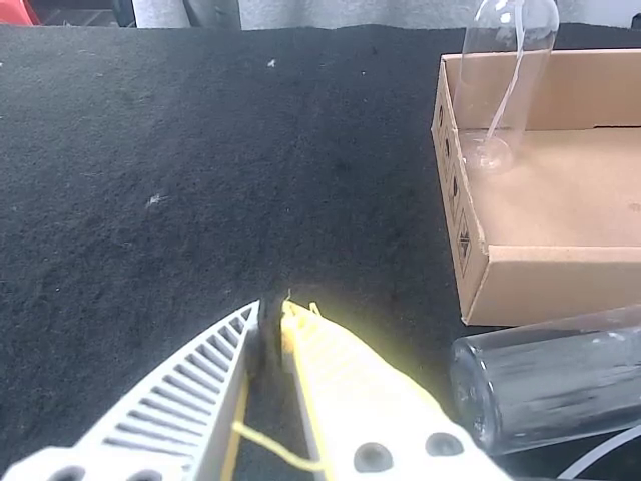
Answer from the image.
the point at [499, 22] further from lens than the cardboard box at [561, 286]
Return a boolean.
true
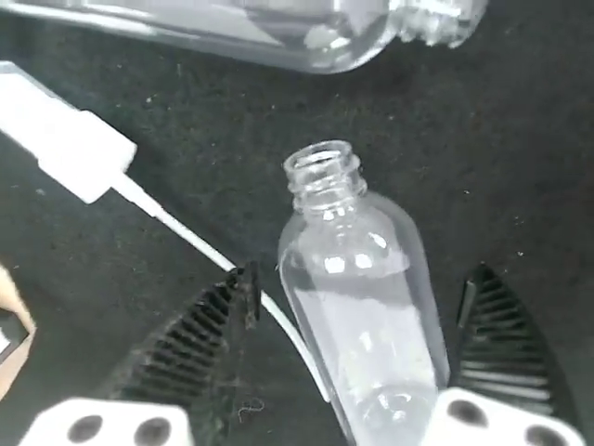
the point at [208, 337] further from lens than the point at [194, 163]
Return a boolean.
false
